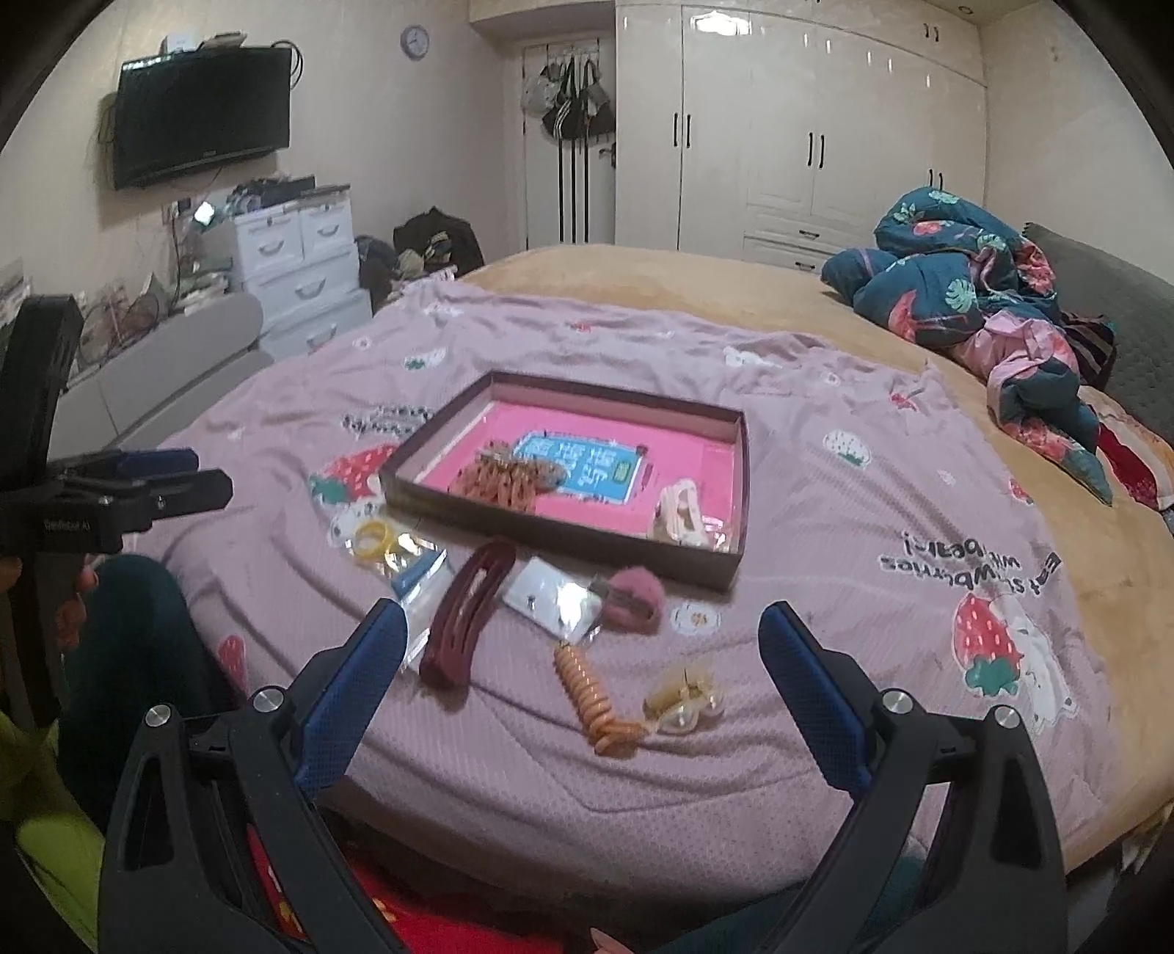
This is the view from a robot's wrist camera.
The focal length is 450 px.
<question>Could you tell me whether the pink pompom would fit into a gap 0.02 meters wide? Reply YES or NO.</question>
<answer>NO</answer>
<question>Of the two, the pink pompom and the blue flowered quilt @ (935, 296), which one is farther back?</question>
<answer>The blue flowered quilt</answer>
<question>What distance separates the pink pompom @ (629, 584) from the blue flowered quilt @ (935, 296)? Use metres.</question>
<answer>1.173 meters</answer>
